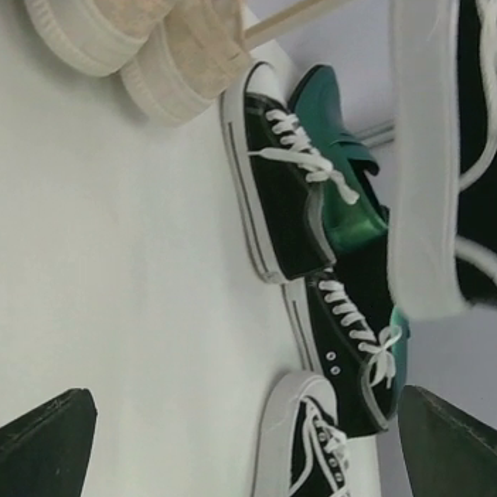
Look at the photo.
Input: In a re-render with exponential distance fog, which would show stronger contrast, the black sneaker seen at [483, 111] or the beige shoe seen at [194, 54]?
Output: The black sneaker.
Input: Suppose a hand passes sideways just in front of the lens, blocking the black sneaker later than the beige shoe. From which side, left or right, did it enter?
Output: Left.
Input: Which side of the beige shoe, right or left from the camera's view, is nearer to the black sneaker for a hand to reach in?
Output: Right.
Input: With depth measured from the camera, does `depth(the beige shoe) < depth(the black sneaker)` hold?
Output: No.
